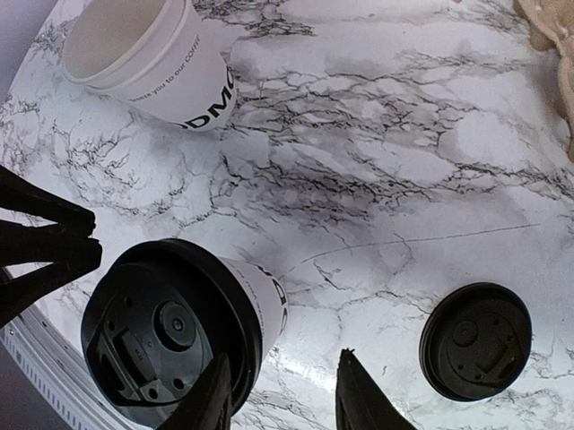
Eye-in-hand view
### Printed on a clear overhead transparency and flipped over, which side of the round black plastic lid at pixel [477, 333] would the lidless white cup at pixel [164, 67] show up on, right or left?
Right

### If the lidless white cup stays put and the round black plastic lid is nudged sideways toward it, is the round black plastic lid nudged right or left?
Left

